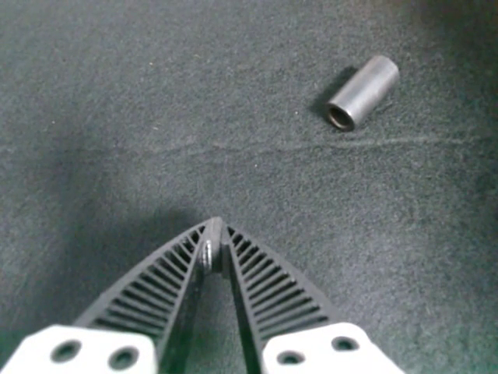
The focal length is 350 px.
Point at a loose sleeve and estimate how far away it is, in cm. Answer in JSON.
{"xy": [363, 93], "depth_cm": 16.6}
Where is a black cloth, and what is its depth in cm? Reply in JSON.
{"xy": [117, 117], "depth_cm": 18.4}
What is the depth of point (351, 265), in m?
0.149
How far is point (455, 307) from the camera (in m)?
0.140
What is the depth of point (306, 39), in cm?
19.0
